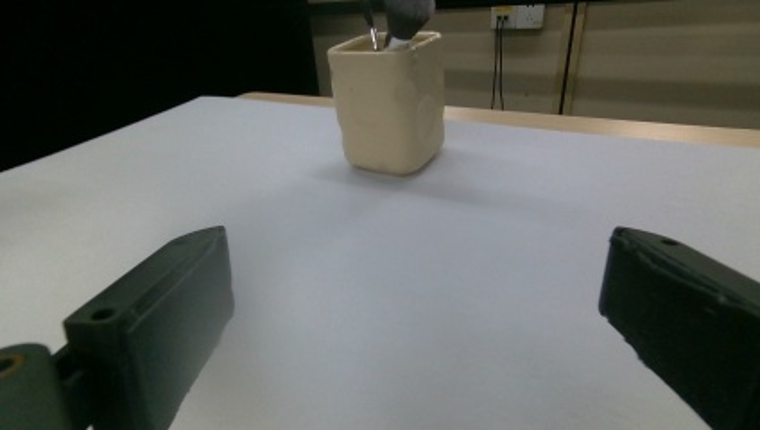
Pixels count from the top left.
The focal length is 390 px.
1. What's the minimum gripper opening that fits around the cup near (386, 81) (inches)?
Roughly 3.9 in.
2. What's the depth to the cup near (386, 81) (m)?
0.301 m, roughly.
